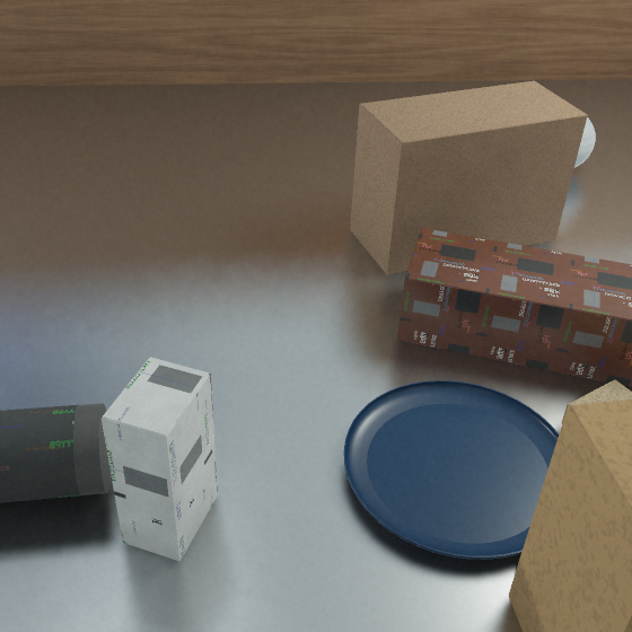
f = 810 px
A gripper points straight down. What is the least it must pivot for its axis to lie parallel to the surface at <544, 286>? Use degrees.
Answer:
90 deg
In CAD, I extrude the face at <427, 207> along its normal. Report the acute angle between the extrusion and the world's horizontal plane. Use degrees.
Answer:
0 deg
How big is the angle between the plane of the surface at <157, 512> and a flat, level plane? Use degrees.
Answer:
90 deg
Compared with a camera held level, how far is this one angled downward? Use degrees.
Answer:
38 deg
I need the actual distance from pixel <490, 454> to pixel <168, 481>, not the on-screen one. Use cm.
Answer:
23.1 cm
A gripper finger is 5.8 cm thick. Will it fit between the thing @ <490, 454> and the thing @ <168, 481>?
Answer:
Yes
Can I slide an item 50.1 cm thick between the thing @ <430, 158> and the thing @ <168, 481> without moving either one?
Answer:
No
